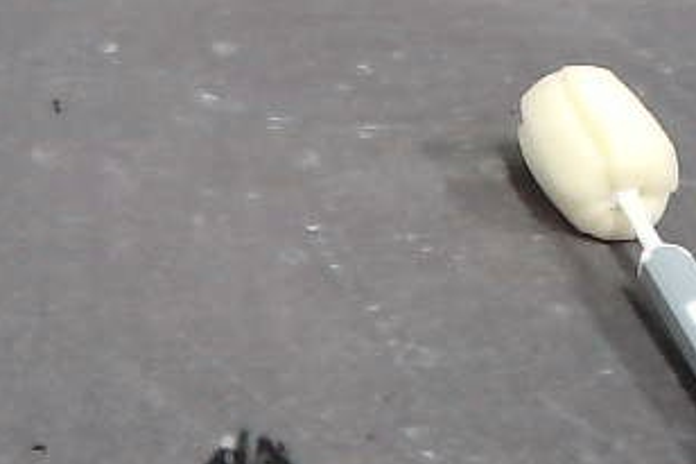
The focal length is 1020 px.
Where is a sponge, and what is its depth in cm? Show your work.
Pixel: (588, 139)
Opposite edges: (545, 189), (650, 111)
Span in pixels = sqrt((650 - 545)^2 + (189 - 111)^2) = 131 px
Actual span ≈ 5.0 cm
Distance = focal length * actual span / span in pixels = 1020 * 5.0 / 131 = 38.9 cm
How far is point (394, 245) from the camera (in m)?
0.41
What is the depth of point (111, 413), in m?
0.32
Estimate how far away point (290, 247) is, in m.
0.41
